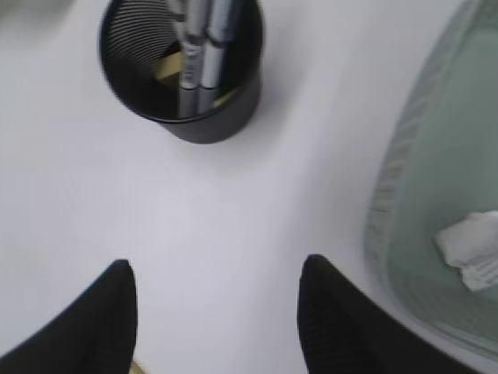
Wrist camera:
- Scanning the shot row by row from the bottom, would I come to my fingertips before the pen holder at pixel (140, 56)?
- Yes.
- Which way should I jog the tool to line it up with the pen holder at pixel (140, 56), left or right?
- I'm going with left.
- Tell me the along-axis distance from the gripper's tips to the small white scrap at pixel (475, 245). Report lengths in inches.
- About 5.1 inches along the axis.
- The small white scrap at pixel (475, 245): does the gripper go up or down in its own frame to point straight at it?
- Move the gripper down.
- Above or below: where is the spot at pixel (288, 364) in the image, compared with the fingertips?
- The spot at pixel (288, 364) appears below the fingertips in the image.
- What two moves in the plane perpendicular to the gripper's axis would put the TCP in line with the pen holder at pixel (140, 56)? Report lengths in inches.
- Move the gripper 1.7 inches left and 1.7 inches up.
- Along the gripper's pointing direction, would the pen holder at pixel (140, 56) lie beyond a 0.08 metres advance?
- Yes
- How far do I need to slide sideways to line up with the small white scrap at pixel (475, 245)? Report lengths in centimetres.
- Should be 15.7 centimetres right.
